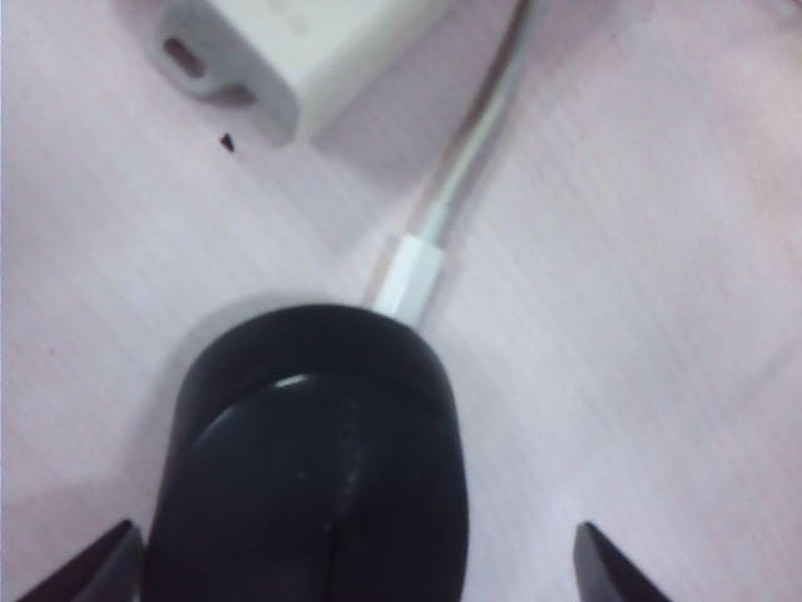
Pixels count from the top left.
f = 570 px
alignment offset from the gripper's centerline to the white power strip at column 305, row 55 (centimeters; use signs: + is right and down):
(-0.9, -6.9)
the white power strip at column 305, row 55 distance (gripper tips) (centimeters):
8.1
